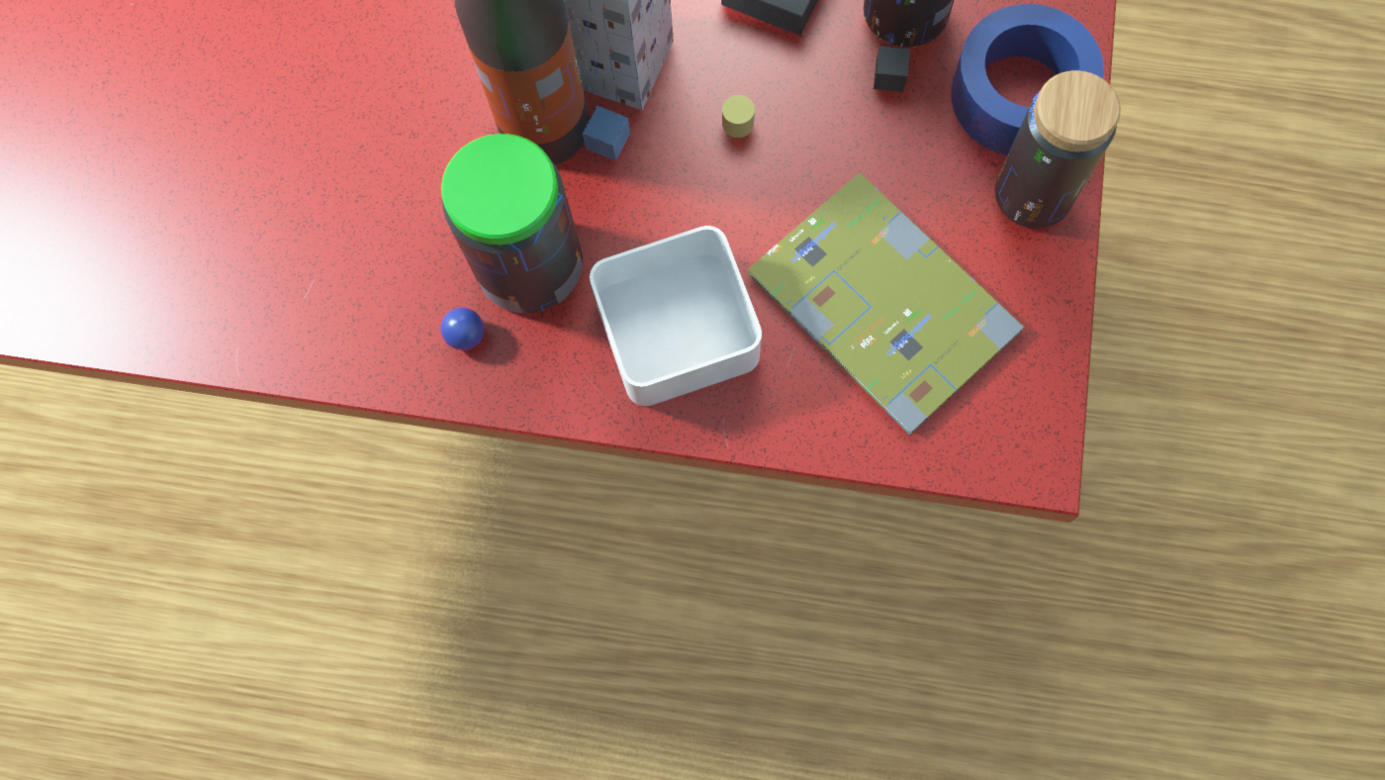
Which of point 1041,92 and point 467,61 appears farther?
point 467,61

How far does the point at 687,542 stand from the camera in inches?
68.50

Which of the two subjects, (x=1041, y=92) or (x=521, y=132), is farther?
(x=521, y=132)

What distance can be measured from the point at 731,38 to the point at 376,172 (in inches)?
12.73

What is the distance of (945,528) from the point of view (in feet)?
5.696

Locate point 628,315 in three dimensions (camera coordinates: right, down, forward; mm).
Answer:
(-51, -60, 1023)

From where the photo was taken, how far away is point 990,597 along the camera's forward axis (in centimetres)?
170.8

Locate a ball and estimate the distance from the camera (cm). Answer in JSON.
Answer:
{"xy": [462, 329], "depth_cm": 99.2}

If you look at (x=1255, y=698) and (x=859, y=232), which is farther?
(x=1255, y=698)

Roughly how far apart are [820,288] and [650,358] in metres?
0.147

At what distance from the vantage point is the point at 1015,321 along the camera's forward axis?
100.6cm

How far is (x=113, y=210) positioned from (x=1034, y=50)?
30.85 inches

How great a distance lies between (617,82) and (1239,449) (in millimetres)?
1130

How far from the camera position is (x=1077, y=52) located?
1030 mm

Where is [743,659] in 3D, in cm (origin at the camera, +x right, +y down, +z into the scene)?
(6.8, 35.8, 169.3)

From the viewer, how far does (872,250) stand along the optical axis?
1.027m

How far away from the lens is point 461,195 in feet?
2.946

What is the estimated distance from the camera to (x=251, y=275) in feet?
3.430
